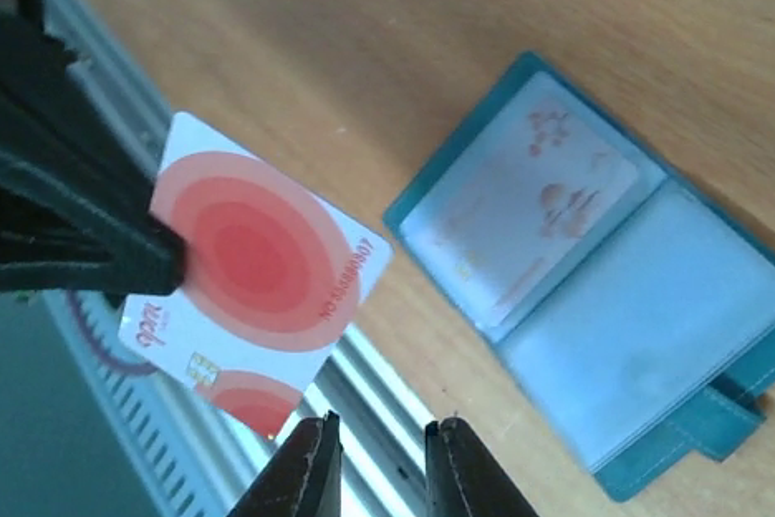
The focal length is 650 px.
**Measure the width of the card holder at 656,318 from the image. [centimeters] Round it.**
about 10 centimeters

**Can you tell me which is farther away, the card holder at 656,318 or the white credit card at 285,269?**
the card holder

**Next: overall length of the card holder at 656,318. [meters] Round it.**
about 0.16 meters

